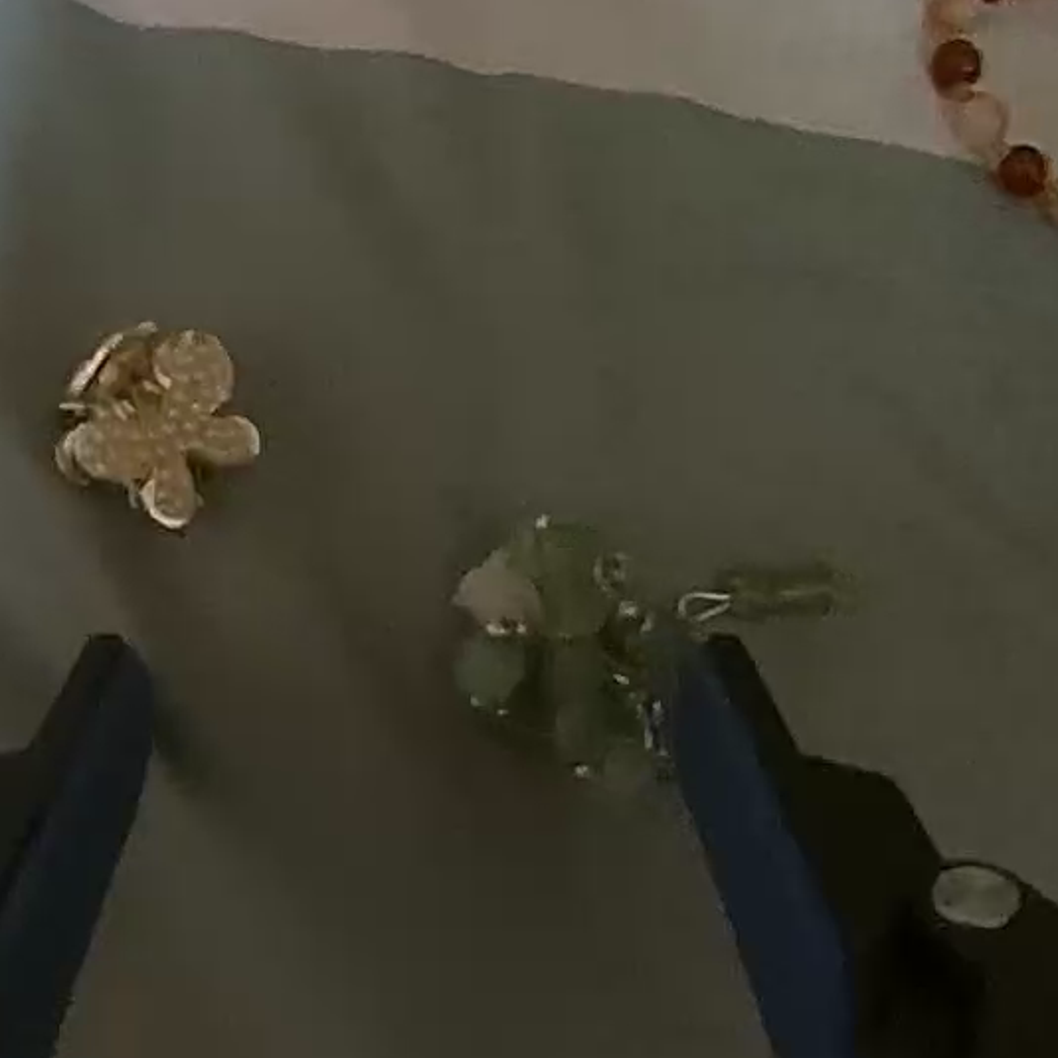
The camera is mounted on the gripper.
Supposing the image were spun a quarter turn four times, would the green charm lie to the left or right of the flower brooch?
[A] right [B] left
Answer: A
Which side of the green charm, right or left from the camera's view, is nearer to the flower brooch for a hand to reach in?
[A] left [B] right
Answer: A
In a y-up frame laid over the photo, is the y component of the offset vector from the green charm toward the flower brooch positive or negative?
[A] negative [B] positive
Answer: B
